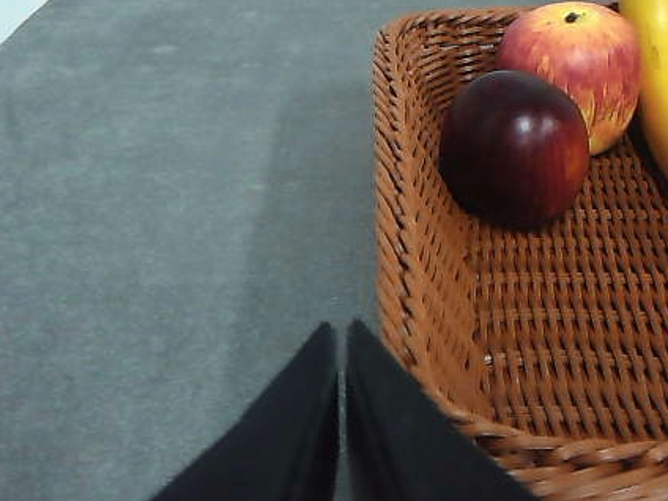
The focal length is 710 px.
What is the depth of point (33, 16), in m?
0.626
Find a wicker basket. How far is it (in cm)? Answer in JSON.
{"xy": [637, 374], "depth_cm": 25.0}
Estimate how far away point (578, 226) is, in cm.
32.0
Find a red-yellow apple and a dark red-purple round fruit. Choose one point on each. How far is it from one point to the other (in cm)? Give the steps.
Red-yellow apple: at (577, 44), depth ≈ 32.7 cm
Dark red-purple round fruit: at (514, 145), depth ≈ 28.9 cm
Difference across the image ≈ 6.0 cm
Depth difference = 32.7 - 28.9 = 3.8 cm
Straight-line distance = √(difference across the image² + depth difference²) = √(6.0² + 3.8²) = 7.1 cm
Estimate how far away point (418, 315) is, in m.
0.205
